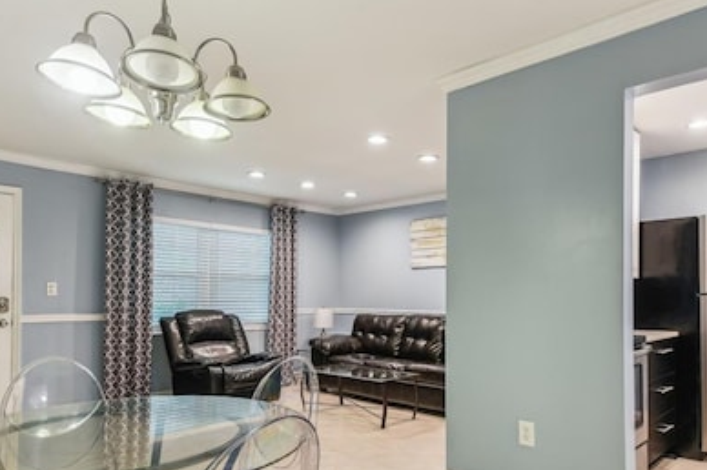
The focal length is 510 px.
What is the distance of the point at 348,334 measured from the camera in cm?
686

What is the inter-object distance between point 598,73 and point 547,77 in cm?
24

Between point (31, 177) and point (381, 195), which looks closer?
point (31, 177)

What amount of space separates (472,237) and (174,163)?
3200 millimetres

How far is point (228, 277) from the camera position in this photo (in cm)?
609

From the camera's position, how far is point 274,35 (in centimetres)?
246

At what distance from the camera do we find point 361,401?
17.2 feet

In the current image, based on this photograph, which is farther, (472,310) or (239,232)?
(239,232)

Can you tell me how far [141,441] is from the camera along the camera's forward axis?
1720 mm

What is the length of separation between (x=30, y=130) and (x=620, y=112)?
12.8 feet

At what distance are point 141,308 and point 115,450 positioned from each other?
3.71 meters

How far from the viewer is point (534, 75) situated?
2.58m

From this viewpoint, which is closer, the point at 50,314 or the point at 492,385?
the point at 492,385

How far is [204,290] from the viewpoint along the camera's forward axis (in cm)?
589

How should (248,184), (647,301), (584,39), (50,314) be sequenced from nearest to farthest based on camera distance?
(584,39)
(647,301)
(50,314)
(248,184)

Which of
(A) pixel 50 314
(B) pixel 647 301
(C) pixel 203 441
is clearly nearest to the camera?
(C) pixel 203 441

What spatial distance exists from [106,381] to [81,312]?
2.28 ft

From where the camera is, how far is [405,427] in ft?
14.0

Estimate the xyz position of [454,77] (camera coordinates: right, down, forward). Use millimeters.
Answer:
(558, -848, 2862)

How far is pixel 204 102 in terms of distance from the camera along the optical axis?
5.91 feet

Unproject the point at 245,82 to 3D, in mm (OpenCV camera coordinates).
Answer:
(-361, -500, 1773)

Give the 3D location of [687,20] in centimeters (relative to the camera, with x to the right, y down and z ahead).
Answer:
(137, -86, 213)

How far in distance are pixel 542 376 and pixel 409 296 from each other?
392 centimetres
